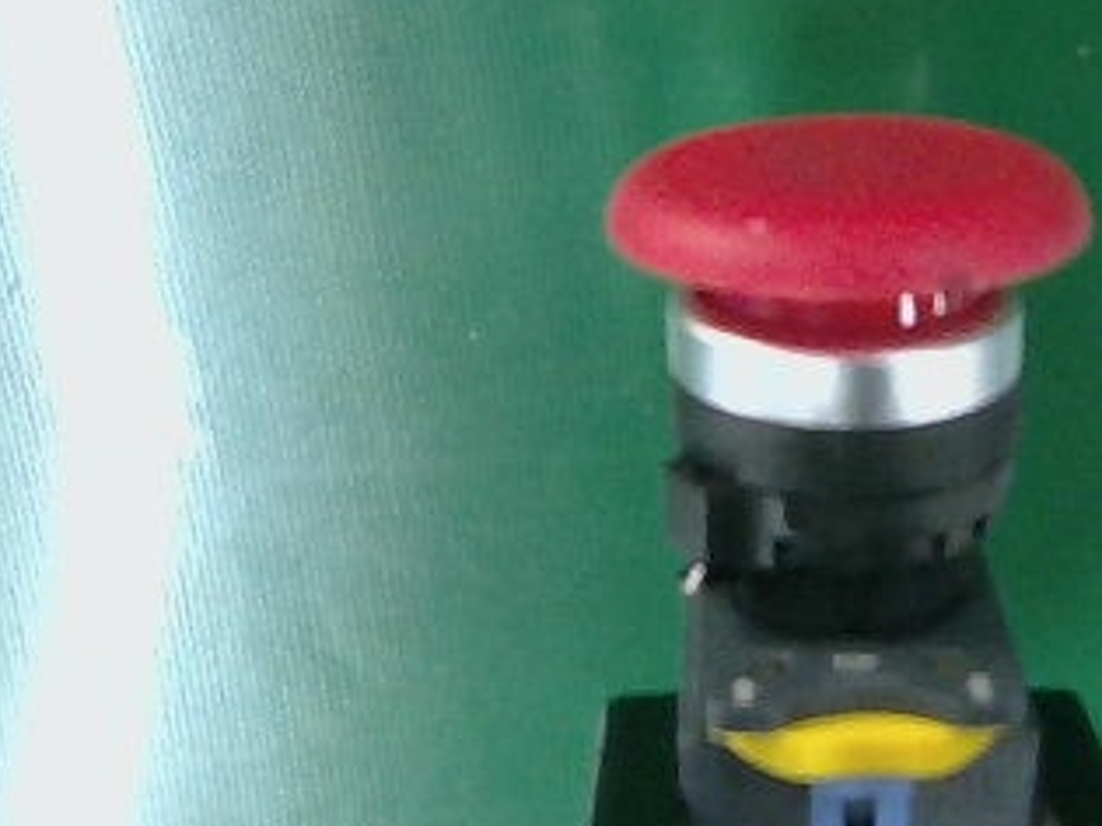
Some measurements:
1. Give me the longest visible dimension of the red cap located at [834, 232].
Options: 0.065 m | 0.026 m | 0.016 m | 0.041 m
0.041 m
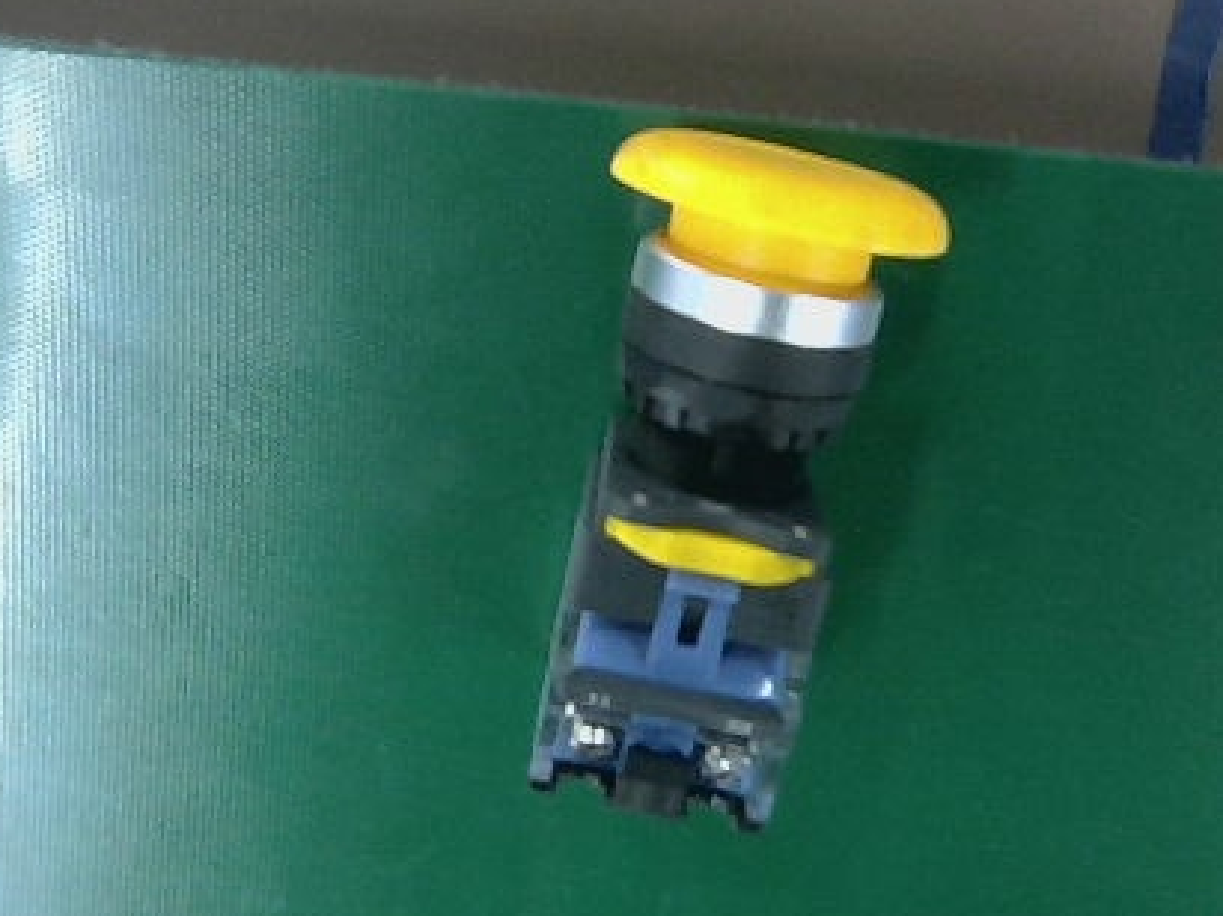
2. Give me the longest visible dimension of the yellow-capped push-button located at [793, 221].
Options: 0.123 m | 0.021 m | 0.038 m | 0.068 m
0.038 m
